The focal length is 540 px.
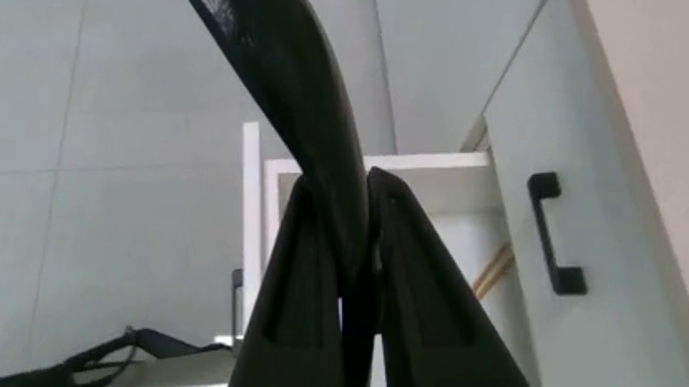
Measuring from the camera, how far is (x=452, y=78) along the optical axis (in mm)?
714

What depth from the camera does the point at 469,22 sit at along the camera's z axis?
63.6cm

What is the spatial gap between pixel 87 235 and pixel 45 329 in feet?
0.66

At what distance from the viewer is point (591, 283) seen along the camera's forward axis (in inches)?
15.67

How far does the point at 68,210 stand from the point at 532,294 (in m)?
0.97

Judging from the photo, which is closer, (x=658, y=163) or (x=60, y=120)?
(x=658, y=163)

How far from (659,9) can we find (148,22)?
119.5cm

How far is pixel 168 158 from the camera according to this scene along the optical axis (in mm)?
1143

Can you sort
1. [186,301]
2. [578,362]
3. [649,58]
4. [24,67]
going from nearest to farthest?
1. [649,58]
2. [578,362]
3. [186,301]
4. [24,67]

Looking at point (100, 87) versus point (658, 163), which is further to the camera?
point (100, 87)

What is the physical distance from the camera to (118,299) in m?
1.03

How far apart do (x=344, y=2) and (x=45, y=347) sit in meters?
1.00

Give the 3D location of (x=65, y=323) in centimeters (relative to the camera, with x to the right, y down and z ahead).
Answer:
(-55.0, 25.6, 101.1)

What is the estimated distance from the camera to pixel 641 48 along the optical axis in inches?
13.62

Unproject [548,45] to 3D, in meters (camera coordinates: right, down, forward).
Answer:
(0.167, -0.121, 0.450)

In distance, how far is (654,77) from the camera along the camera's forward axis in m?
0.34

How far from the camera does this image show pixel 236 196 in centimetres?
110.5

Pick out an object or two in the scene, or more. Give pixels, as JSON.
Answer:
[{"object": "black spoon", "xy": [259, 35]}]
